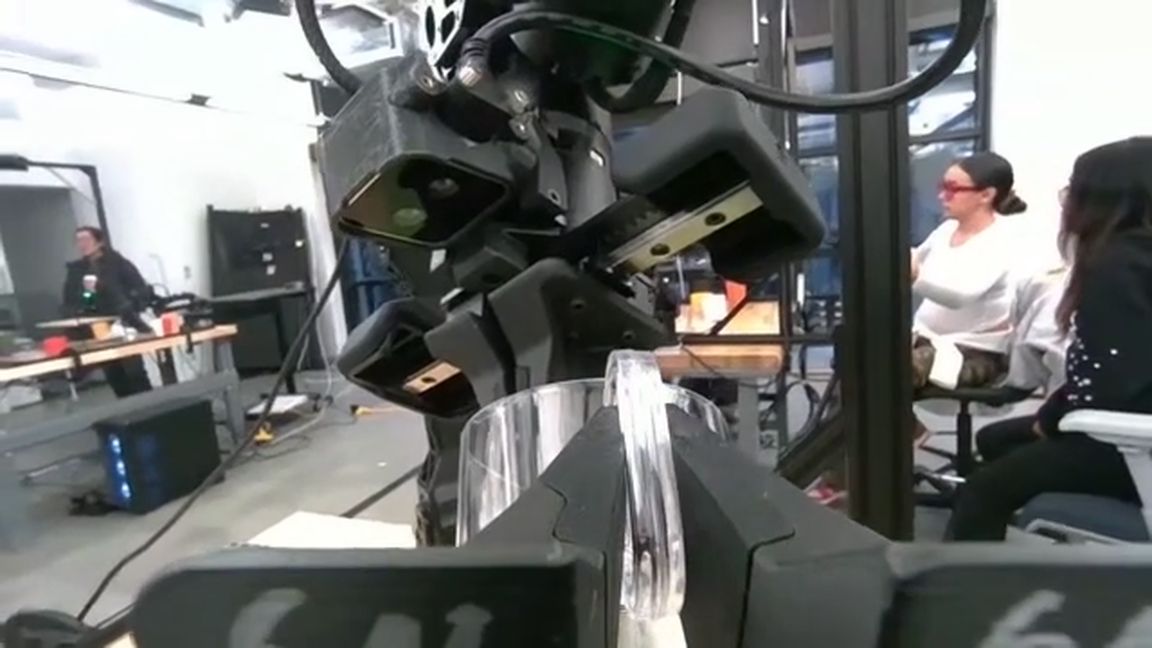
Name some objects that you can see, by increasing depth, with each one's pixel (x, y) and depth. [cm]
1. black computer tower: [155, 456]; 291.3 cm
2. wooden workbench: [148, 344]; 294.0 cm
3. black cabinet: [251, 251]; 405.3 cm

